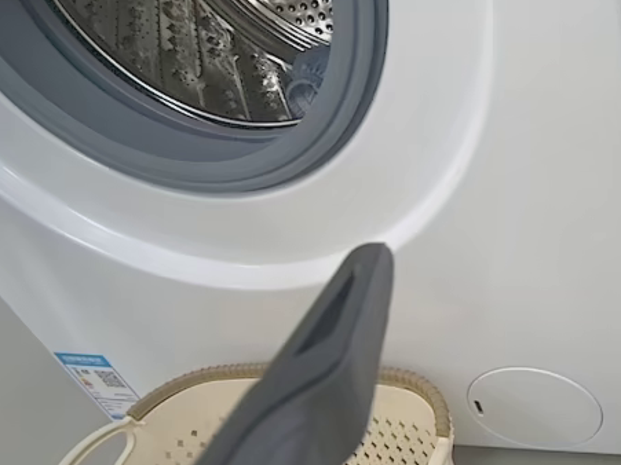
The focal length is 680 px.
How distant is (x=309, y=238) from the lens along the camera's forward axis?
521mm

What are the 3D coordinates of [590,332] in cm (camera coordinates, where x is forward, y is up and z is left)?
(44.4, -7.2, -19.1)

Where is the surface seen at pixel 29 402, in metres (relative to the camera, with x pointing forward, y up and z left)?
(0.931, -0.196, 0.316)

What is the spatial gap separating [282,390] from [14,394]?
37.80 inches

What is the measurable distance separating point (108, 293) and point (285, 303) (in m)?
0.173

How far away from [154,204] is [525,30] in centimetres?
34.1

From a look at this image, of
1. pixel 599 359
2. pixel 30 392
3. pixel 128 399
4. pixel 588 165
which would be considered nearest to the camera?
pixel 588 165

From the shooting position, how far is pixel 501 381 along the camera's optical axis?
0.514m

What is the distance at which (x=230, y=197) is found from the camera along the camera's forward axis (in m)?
0.534

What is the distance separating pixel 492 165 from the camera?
15.25 inches

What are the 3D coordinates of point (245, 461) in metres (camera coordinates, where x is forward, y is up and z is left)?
(0.067, -0.021, 0.005)

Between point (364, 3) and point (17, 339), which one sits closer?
point (364, 3)

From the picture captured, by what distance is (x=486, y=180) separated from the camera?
39.6 centimetres

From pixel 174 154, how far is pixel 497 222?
254 millimetres

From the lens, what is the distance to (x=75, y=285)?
65.5cm

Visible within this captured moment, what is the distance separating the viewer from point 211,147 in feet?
1.778

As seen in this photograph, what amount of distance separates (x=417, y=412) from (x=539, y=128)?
0.853 ft

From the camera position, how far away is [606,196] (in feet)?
1.207

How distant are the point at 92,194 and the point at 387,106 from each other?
0.279 metres

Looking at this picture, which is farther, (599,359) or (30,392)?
(30,392)

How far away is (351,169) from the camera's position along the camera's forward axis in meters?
0.462

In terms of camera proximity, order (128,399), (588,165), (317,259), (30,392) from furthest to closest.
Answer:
1. (30,392)
2. (128,399)
3. (317,259)
4. (588,165)

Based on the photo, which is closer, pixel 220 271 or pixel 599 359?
pixel 599 359
